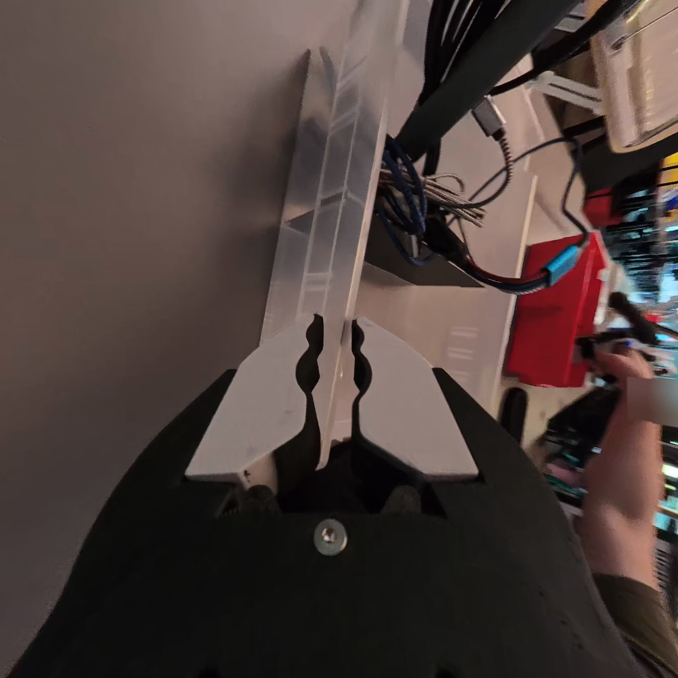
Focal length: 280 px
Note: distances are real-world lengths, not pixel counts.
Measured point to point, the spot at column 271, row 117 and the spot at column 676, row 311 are 245.7 in apart.
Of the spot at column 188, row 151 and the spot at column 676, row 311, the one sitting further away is the spot at column 676, row 311.
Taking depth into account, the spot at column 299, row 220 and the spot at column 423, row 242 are 3.6 in apart.
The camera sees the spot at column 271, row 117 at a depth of 7.7 in.
